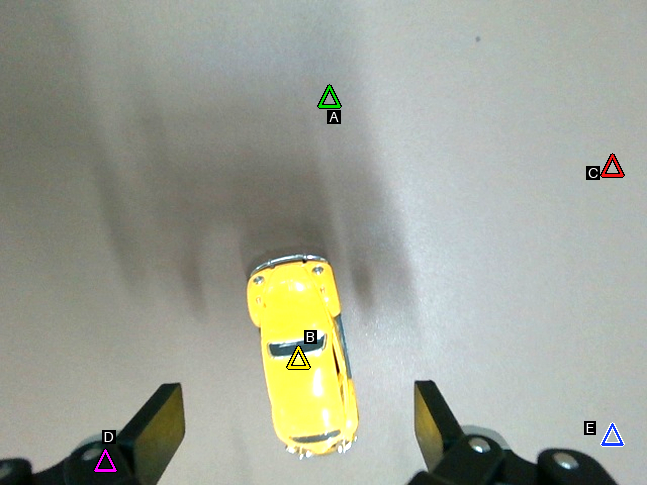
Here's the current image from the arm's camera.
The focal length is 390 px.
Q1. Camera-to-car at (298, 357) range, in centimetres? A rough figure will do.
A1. approx. 18 cm

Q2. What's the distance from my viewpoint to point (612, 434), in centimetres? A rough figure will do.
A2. approx. 22 cm

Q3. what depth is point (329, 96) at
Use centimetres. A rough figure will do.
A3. approx. 20 cm

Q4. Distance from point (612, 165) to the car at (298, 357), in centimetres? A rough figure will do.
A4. approx. 19 cm

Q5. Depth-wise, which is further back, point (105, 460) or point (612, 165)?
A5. point (612, 165)

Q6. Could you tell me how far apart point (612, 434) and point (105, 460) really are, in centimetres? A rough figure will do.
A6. approx. 25 cm

